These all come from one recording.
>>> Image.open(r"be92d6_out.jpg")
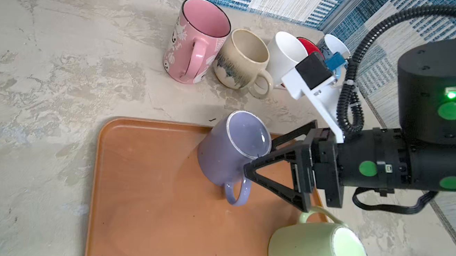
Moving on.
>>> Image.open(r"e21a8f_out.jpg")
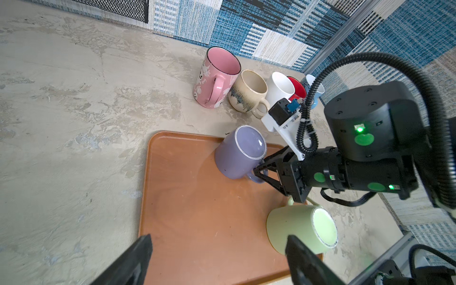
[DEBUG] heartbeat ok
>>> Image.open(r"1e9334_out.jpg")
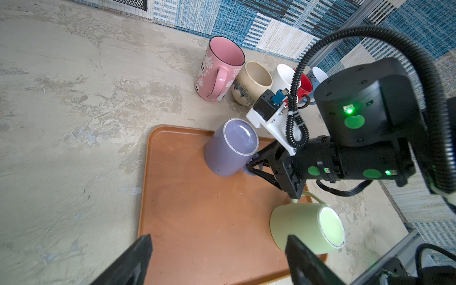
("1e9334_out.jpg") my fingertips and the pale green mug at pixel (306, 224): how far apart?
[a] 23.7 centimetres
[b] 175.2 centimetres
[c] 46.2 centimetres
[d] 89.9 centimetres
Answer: a
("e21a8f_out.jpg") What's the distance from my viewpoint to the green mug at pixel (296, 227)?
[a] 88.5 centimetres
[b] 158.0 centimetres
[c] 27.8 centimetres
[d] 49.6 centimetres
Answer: c
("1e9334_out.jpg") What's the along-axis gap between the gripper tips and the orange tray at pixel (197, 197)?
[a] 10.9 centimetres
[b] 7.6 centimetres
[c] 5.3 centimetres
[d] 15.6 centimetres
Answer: d
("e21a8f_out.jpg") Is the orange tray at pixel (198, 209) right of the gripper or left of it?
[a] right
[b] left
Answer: b
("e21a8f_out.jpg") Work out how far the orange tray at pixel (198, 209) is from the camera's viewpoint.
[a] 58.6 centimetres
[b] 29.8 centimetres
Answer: b
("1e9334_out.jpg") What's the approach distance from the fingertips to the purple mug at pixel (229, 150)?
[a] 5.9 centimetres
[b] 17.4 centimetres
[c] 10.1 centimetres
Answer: b
